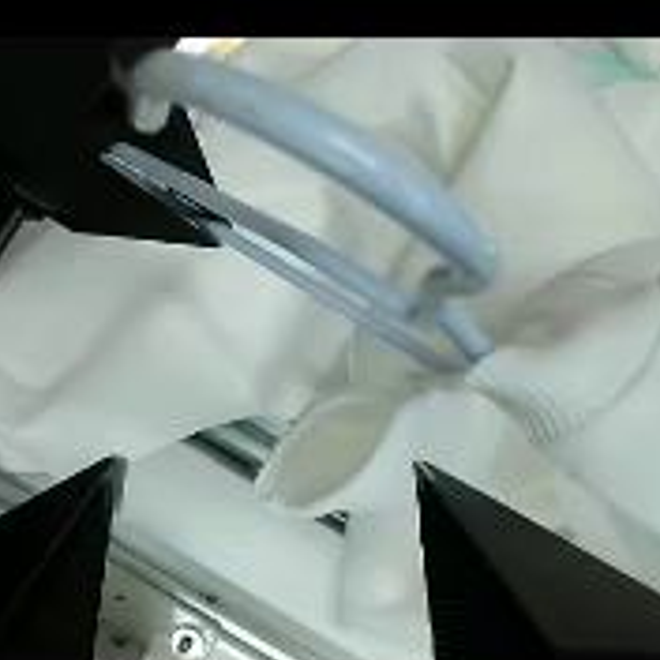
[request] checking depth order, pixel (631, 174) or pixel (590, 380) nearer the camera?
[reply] pixel (590, 380)
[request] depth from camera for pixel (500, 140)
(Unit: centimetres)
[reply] 41.1
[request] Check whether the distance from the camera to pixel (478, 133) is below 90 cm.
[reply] Yes
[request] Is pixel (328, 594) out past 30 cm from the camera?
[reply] Yes
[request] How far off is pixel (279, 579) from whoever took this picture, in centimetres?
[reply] 50.0
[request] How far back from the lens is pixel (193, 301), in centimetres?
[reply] 43.8
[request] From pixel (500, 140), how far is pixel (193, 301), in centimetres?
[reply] 16.7
